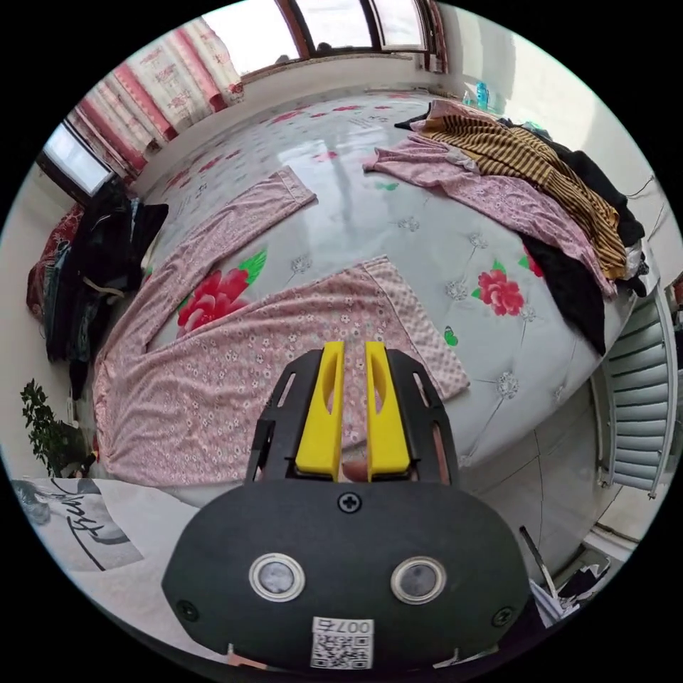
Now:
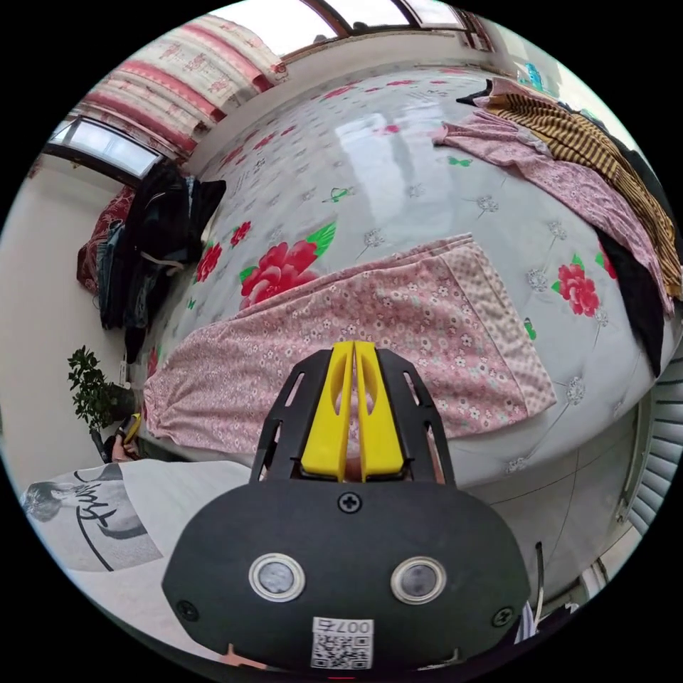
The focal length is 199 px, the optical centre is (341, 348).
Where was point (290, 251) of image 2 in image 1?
[224, 279]
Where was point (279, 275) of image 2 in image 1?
[213, 304]
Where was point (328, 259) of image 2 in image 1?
[258, 286]
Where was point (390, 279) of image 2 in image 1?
[313, 303]
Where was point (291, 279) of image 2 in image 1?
[224, 308]
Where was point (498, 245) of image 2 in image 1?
[417, 262]
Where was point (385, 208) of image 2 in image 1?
[313, 235]
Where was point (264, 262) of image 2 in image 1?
[199, 291]
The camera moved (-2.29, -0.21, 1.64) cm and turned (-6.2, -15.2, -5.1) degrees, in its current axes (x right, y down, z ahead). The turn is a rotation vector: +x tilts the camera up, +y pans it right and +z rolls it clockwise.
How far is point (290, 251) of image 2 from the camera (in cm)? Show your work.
Same point in image 1: (224, 279)
Lens distortion: too large to triangulate
Estimated depth ≈ 36.0 cm
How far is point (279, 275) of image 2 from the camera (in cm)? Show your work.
Same point in image 1: (213, 304)
Lens distortion: too large to triangulate
Estimated depth ≈ 35.9 cm
